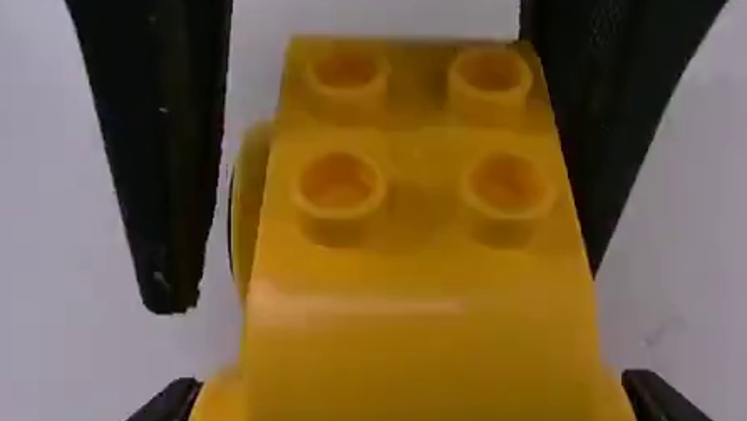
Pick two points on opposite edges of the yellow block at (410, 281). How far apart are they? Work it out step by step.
Real span ≈ 3.4 cm
Edge pixels: (250, 281), (592, 281)
Span in the image = 592 - 250 = 342 px
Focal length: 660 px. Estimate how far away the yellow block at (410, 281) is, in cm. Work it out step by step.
Distance = focal length * real span / span in the image = 660 * 3.4 / 342 = 6.6 cm
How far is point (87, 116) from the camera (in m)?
0.159
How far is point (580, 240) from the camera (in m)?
0.068
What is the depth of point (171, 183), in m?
0.074
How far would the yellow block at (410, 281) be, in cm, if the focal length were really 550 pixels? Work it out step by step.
Distance = focal length * real span / span in the image = 550 * 3.4 / 342 = 5.5 cm
